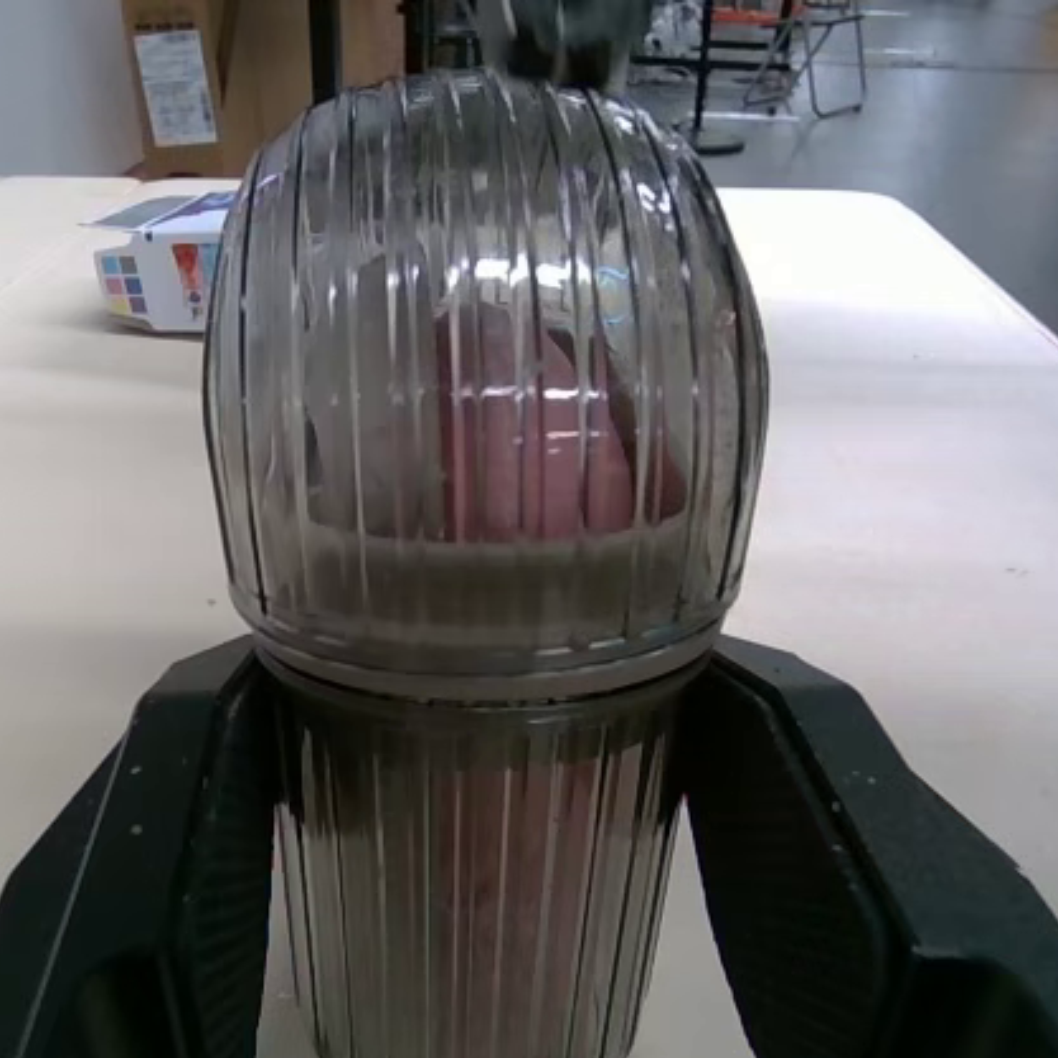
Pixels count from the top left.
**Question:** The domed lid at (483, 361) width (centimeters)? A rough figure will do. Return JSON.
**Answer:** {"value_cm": 5}

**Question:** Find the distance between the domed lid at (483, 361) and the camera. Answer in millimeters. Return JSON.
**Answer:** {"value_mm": 73}

